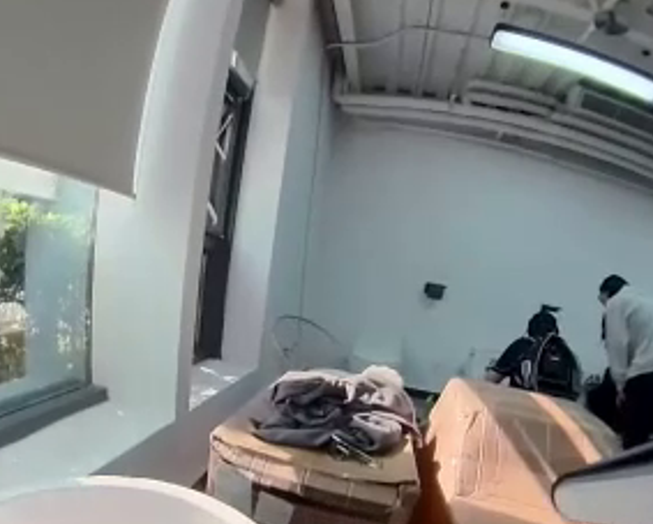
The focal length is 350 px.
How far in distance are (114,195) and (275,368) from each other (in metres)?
1.511

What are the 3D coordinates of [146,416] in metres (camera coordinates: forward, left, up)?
(0.948, 0.580, -0.468)

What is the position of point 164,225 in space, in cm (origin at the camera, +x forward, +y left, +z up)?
(101.7, 48.0, 12.8)

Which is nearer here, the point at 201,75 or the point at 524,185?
the point at 201,75

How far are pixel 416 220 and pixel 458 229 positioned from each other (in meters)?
0.403

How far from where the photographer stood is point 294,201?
223.8cm

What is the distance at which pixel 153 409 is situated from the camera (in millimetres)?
981

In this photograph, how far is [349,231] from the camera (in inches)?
135.00

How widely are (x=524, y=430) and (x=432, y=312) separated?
8.052 ft

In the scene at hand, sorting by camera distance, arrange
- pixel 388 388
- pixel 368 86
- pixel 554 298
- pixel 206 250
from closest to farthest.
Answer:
pixel 388 388, pixel 206 250, pixel 554 298, pixel 368 86

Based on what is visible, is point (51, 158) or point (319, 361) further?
point (319, 361)

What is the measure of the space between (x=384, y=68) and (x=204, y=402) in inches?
125.87

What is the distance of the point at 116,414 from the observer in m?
0.923

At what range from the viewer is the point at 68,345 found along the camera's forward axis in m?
0.982

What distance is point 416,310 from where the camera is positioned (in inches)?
129.61

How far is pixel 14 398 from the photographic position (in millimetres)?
752

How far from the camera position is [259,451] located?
66.8cm

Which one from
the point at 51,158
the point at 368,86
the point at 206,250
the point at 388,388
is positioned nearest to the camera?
the point at 51,158

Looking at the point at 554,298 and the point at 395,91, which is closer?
the point at 554,298

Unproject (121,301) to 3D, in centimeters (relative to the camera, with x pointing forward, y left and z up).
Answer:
(102.3, 65.9, -9.8)

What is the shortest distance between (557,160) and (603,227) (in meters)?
0.809

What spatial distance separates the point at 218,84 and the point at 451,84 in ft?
9.225

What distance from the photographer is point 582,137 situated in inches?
108.78
